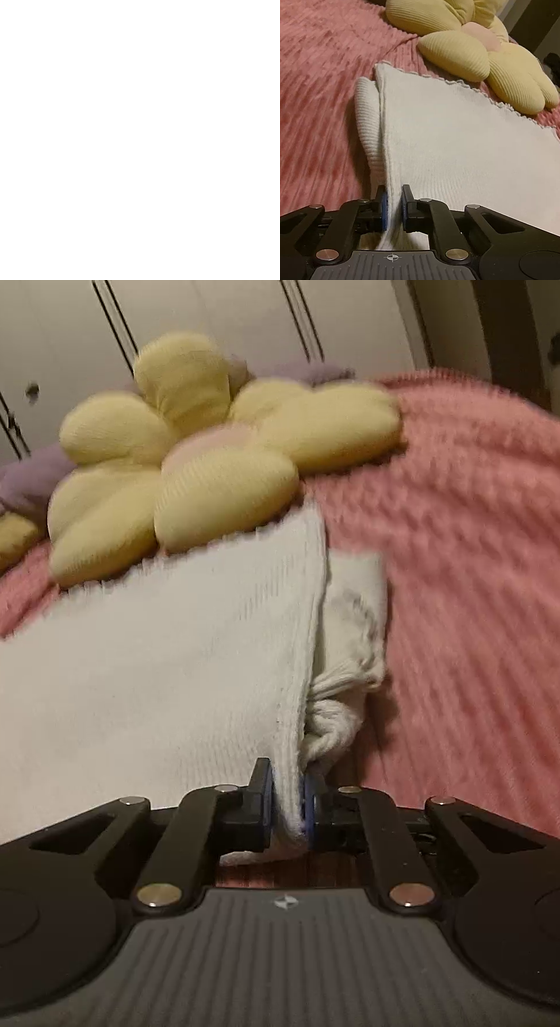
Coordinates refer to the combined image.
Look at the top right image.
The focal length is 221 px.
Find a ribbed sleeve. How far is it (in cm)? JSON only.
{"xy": [366, 117], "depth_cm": 19.3}
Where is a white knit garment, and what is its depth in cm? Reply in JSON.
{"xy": [467, 131], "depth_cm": 26.0}
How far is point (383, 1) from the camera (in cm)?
54.9
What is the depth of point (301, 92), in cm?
25.2
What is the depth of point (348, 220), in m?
0.084
